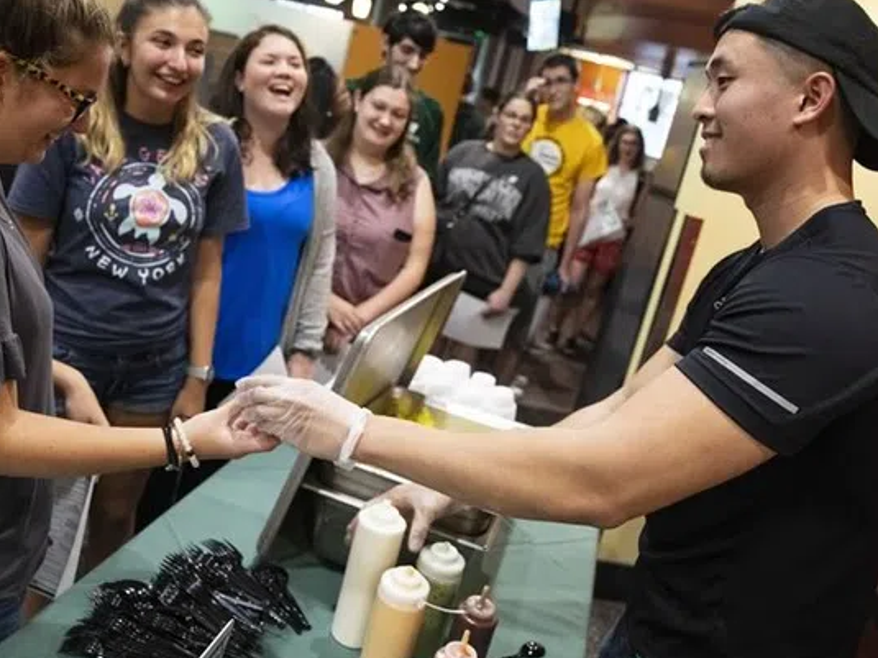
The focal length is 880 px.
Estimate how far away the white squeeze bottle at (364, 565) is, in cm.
131.3
